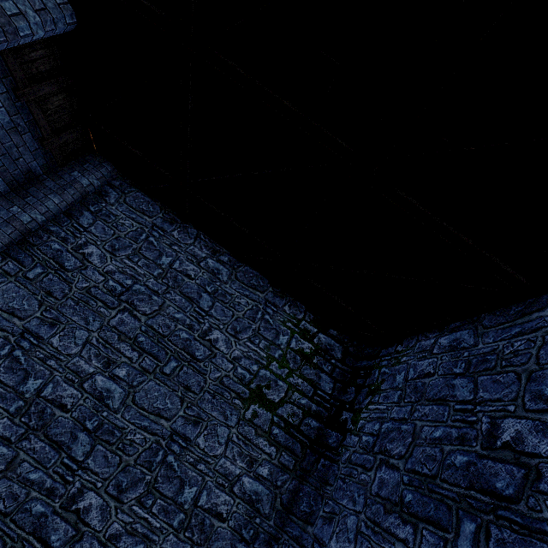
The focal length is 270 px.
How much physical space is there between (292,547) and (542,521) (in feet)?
13.5

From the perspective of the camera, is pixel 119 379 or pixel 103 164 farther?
pixel 103 164

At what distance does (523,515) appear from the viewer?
7.95ft

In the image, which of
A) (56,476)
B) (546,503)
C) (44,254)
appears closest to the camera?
(546,503)

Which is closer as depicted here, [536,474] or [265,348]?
[536,474]

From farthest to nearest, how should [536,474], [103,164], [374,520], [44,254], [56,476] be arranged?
[103,164] → [44,254] → [56,476] → [374,520] → [536,474]

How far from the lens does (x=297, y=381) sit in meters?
6.50

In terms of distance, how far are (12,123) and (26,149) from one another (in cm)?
61

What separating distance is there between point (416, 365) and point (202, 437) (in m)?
4.37

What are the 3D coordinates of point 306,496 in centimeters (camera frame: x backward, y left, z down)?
(-524, -63, 425)

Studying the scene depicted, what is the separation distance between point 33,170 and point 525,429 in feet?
31.4

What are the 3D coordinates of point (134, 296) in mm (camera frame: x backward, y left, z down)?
(-6230, 3164, 516)

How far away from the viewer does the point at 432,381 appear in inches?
174

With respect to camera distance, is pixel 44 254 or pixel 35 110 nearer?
pixel 35 110

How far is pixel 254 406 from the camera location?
600 cm

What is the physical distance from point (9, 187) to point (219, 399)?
6.49 meters

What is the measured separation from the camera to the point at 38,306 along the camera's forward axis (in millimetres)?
5609

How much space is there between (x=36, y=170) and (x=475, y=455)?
9.42 m

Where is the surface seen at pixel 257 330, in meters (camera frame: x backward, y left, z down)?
(-6.73, 0.41, 1.40)

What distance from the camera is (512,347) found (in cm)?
356

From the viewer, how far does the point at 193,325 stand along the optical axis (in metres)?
6.34

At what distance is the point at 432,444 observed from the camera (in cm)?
368

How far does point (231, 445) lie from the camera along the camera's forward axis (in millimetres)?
5570
